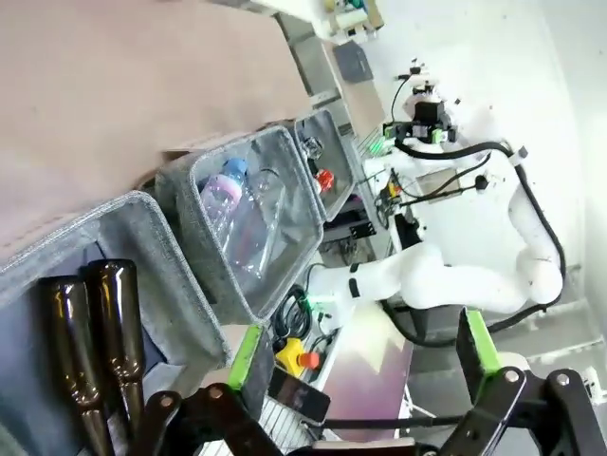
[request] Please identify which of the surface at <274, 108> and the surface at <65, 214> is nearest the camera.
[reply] The surface at <65, 214>.
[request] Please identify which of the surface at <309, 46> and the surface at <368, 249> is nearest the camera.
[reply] The surface at <309, 46>.
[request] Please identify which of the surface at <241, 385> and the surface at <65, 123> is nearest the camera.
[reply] The surface at <241, 385>.
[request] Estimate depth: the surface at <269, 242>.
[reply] 63.4 centimetres.
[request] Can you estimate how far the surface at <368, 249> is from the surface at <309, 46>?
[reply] 160.2 centimetres.
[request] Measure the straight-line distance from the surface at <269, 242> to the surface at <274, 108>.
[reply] 34.0 centimetres.
